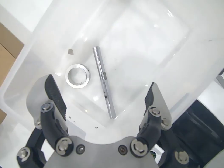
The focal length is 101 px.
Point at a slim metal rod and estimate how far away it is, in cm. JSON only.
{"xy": [103, 82], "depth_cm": 20.8}
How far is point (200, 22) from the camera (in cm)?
18.3
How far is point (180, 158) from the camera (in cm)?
5.8
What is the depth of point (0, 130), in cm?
25.4
